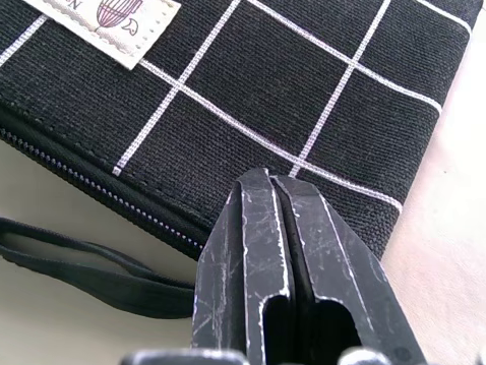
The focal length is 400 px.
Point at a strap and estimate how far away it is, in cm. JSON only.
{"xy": [131, 288], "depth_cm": 11.1}
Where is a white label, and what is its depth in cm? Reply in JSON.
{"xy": [104, 5], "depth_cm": 12.2}
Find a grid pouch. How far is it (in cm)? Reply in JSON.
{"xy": [305, 61], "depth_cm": 12.8}
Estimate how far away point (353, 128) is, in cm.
12.1
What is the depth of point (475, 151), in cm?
15.0
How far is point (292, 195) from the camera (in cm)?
7.6
